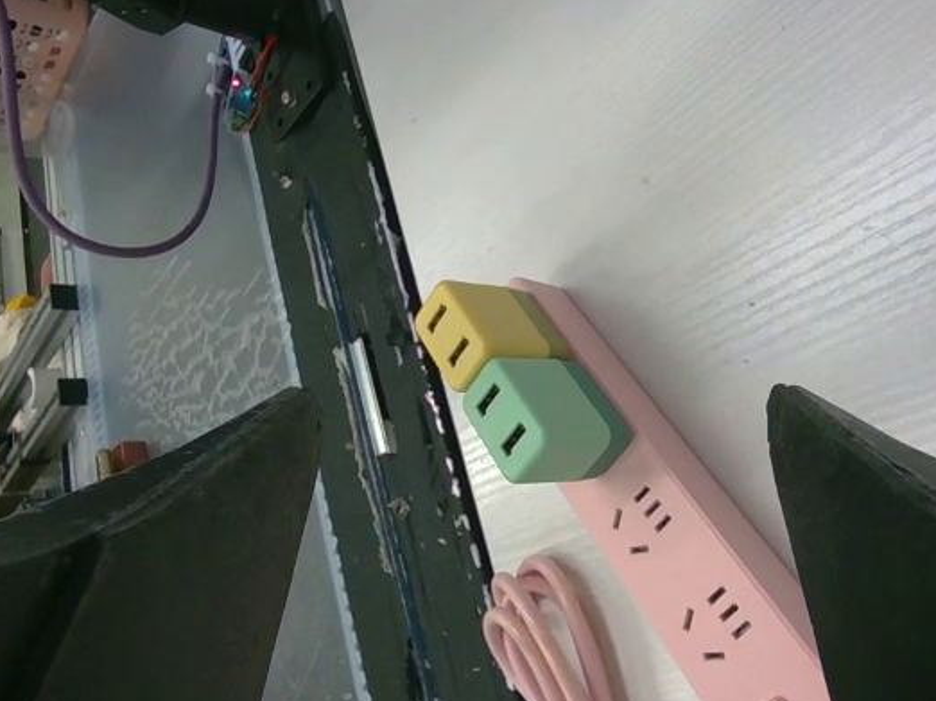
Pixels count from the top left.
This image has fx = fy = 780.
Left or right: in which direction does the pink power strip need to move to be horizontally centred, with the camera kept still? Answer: left
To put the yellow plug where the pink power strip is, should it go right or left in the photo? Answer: right
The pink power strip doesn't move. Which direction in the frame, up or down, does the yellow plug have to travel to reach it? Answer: down
